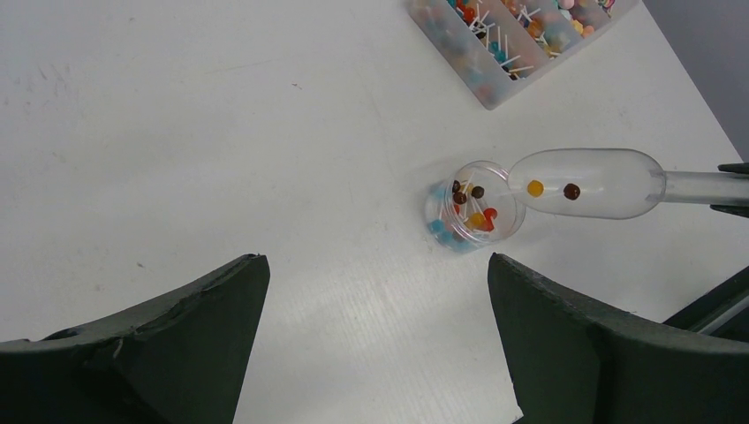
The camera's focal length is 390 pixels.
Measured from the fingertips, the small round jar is 28.0 centimeters away.
